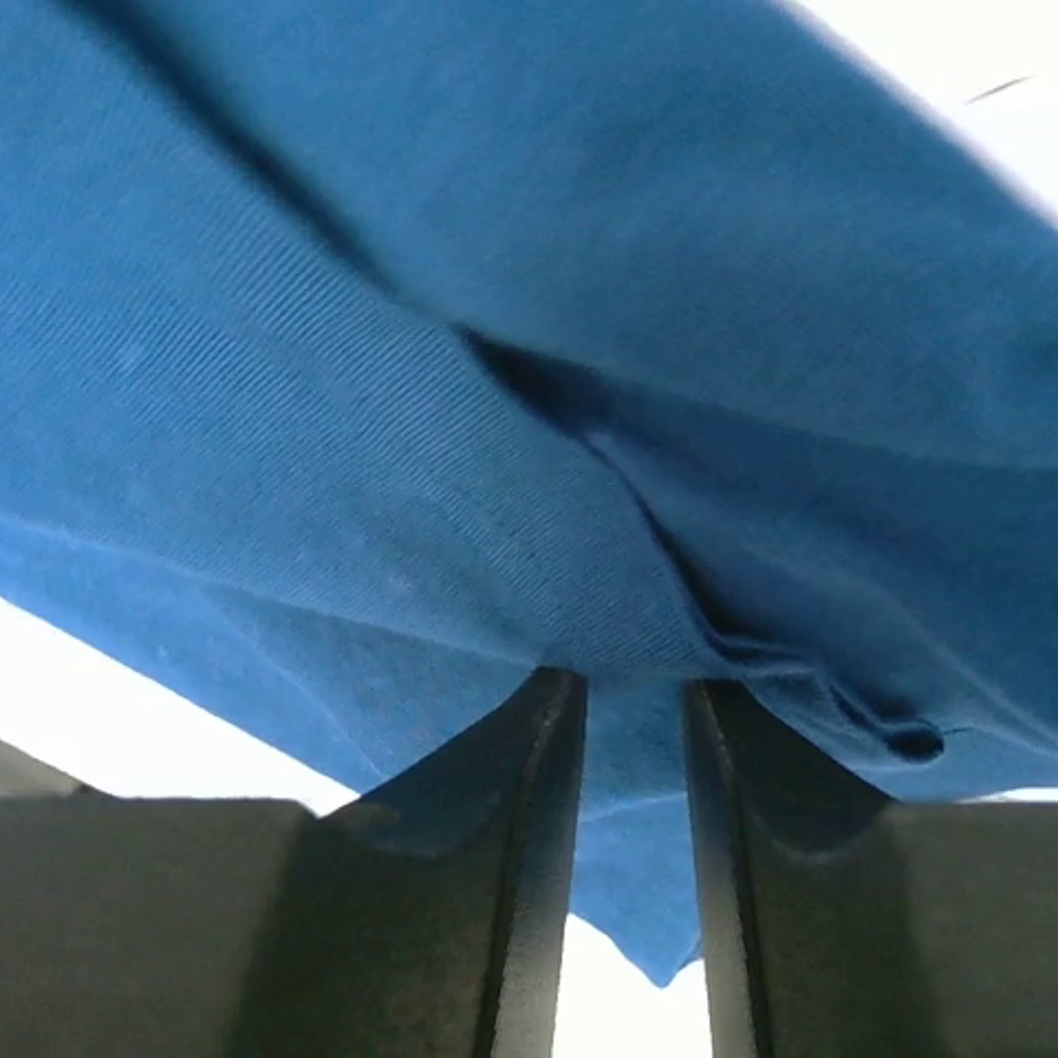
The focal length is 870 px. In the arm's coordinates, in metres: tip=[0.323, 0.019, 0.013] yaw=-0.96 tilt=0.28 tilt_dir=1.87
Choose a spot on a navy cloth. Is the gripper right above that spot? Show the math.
Navy cloth: at (408, 353)
Going straight down, the gripper lands at: (634, 650)
Gap right in the picture ≈ -0.027 m
Gap up in the picture ≈ 0.059 m
Picture right, in the arm's axes = (cos(yaw), sin(yaw)) = (cos(-0.96), sin(-0.96)) = (0.574, -0.819)
Picture up, in the arm's axes = (-sin(yaw), cos(yaw)) = (0.819, 0.574)
Move = gap right * picture right + gap up * picture up = -0.027 * (0.574, -0.819) + 0.059 * (0.819, 0.574) = (0.033, 0.056) m
Goal = tip + move = (0.323, 0.019) + (0.033, 0.056) = (0.356, 0.075) m
Distance to move = sqrt(0.033^2 + 0.056^2) = 0.065 m
Lined up (within 0.02 m)? 0.065 >= 0.02, so no
